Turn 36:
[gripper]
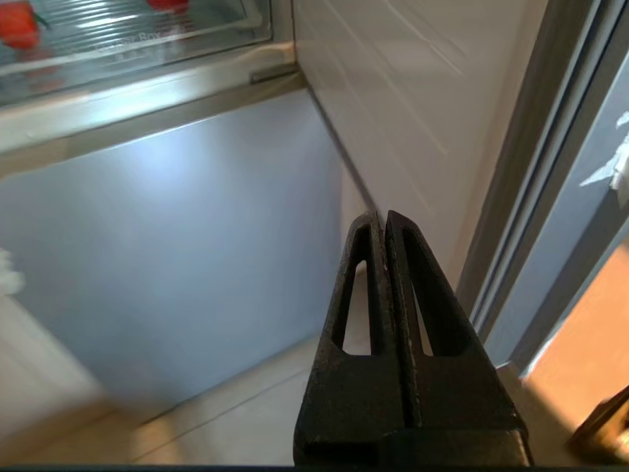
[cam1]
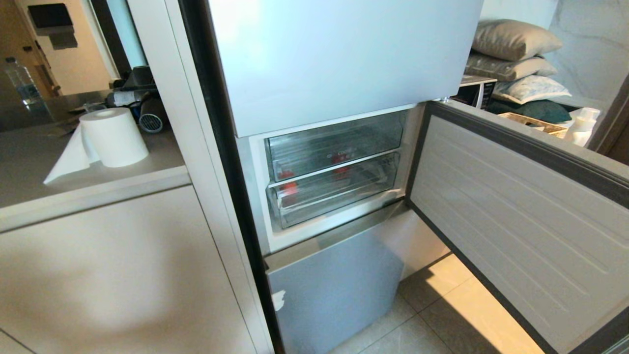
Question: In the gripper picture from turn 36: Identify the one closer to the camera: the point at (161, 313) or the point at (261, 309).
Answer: the point at (161, 313)

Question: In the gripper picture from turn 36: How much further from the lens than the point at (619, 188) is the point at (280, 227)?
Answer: 70.8 centimeters

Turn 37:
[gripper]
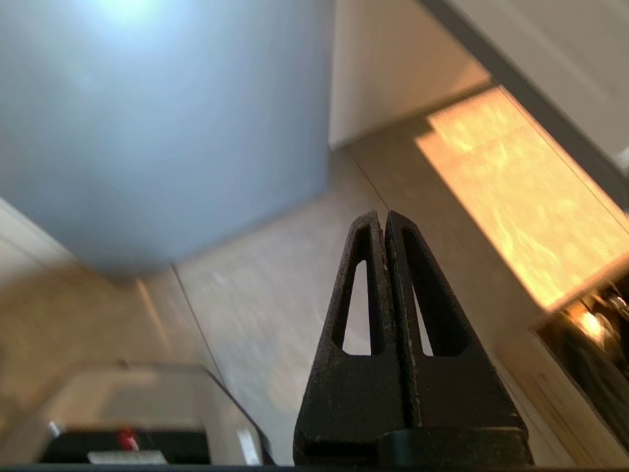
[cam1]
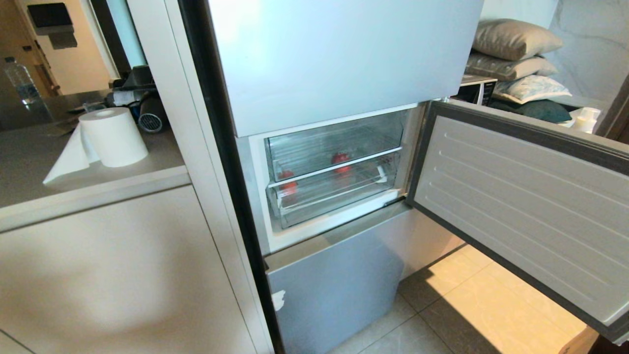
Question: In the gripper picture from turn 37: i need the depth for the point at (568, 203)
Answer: 126.4 centimeters

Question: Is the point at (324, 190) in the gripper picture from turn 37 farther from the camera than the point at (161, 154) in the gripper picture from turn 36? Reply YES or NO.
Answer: YES

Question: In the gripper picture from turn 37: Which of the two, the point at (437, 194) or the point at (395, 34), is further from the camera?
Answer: the point at (437, 194)

